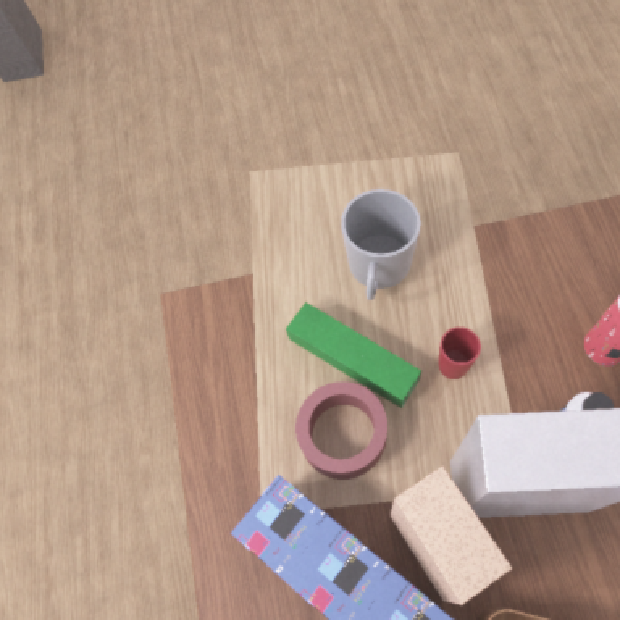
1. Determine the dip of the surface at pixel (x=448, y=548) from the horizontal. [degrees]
0
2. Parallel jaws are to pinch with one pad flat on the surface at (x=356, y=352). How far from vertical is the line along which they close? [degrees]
0
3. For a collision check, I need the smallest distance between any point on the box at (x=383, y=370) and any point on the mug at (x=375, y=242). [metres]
0.044
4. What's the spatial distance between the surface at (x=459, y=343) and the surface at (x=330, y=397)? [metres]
0.175
